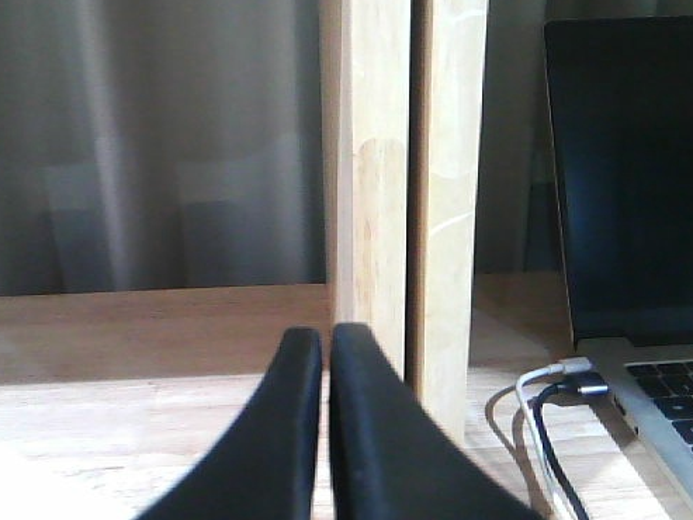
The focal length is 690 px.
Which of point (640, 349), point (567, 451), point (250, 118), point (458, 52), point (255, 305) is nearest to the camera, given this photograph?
point (458, 52)

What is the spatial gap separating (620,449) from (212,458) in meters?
0.359

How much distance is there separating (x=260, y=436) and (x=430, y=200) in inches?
6.31

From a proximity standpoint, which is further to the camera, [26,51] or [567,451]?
[26,51]

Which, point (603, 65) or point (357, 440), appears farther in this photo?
point (603, 65)

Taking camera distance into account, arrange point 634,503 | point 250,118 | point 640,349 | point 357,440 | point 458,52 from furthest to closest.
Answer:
point 250,118
point 640,349
point 634,503
point 458,52
point 357,440

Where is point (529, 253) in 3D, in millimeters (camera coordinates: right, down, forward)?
(162, -6, 625)

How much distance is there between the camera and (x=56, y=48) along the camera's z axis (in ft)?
1.781

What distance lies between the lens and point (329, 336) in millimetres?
475

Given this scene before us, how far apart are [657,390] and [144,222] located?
1.370 feet

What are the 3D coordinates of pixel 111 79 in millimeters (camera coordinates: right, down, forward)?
(-192, -147, 555)

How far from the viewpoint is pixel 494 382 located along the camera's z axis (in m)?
0.444

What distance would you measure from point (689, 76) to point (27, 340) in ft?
1.609

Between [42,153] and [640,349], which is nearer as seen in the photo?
[640,349]

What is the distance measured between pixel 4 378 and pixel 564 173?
387 millimetres

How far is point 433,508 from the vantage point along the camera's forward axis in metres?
0.070

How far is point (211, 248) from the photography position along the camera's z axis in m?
0.623

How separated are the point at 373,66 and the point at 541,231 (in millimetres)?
436

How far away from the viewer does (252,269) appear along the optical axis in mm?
630

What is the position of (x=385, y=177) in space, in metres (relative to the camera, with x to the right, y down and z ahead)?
(0.013, -0.027, 0.225)

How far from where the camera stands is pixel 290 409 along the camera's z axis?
90mm

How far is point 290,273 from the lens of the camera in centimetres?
63.0

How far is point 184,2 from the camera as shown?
1.773ft
